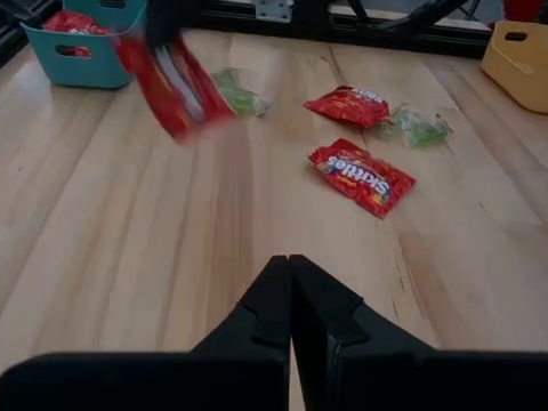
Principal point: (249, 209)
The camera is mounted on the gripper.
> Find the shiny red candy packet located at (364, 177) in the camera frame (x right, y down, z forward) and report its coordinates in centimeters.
(9.7, -2.6, 30.8)
